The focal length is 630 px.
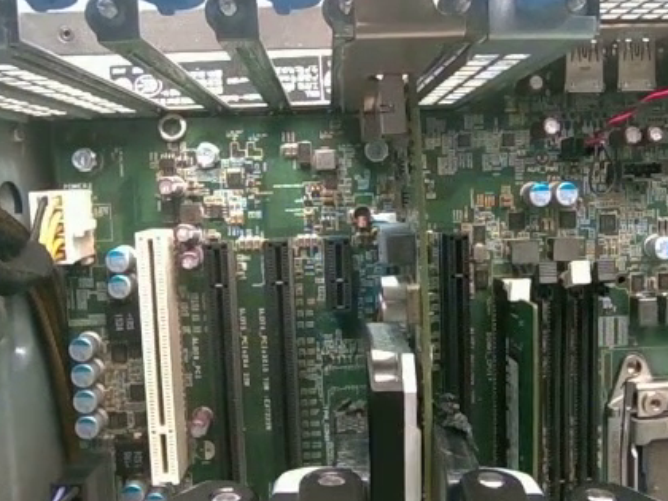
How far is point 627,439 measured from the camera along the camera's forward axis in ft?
0.694

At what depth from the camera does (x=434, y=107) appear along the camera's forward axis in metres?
0.216

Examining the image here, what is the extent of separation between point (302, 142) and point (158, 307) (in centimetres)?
7.4

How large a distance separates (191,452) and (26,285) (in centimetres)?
8.9

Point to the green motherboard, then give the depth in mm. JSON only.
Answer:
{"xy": [274, 202], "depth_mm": 220}

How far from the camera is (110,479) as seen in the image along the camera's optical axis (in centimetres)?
22.1

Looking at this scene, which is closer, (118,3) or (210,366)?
(118,3)

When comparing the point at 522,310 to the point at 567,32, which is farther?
the point at 522,310

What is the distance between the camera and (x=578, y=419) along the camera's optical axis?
0.741ft

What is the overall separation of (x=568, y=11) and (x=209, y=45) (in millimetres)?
66

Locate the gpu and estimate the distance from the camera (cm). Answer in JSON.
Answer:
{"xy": [395, 393], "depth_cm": 14.6}

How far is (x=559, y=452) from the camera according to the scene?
0.743 feet

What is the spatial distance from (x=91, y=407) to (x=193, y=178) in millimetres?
86

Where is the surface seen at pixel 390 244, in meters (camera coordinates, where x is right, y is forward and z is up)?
(0.015, 0.167, 0.002)

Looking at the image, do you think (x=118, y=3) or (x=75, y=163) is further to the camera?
(x=75, y=163)

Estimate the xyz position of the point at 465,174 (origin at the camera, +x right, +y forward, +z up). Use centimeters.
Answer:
(4.7, 21.9, 2.7)

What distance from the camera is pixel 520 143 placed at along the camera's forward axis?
0.716 ft

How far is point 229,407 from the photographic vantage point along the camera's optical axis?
22.5 cm

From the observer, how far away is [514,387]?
212 mm
